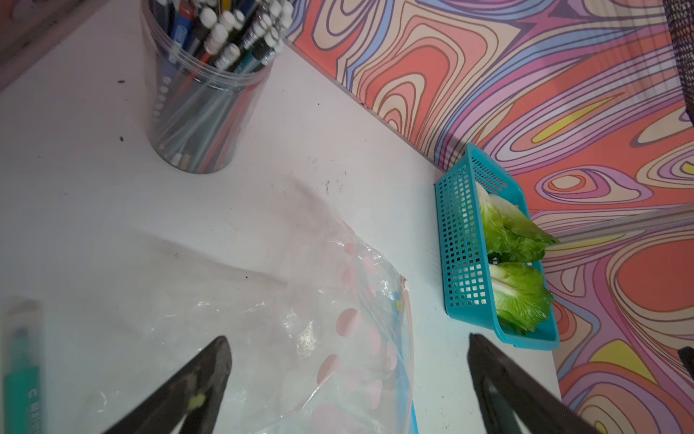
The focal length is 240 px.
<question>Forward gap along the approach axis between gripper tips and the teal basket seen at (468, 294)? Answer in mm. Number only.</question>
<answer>253</answer>
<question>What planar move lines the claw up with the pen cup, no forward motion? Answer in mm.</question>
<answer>left 111, then up 76</answer>
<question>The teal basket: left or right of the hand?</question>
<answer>right</answer>
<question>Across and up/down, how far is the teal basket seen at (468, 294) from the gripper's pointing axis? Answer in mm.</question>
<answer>right 209, then down 220</answer>
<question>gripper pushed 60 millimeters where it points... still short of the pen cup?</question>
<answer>Yes</answer>
